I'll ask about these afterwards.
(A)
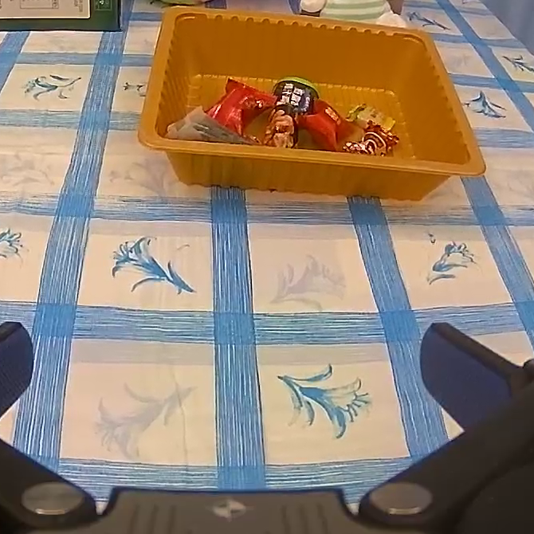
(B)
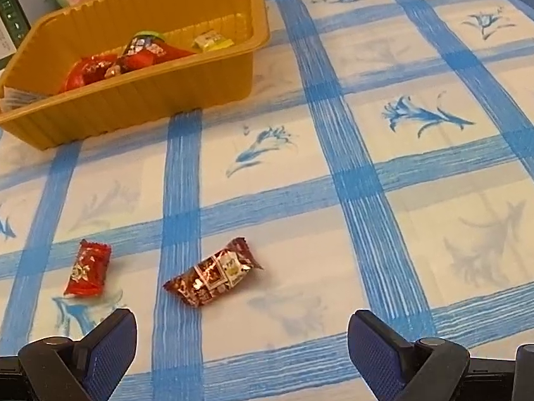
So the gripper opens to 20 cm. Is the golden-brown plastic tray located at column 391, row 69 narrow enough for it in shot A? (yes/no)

No.

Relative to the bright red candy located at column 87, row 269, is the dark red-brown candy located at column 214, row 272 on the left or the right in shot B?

Right.

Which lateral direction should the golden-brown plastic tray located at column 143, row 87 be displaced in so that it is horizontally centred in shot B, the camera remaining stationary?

Right.

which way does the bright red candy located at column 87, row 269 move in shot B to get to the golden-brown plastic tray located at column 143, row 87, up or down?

Up.

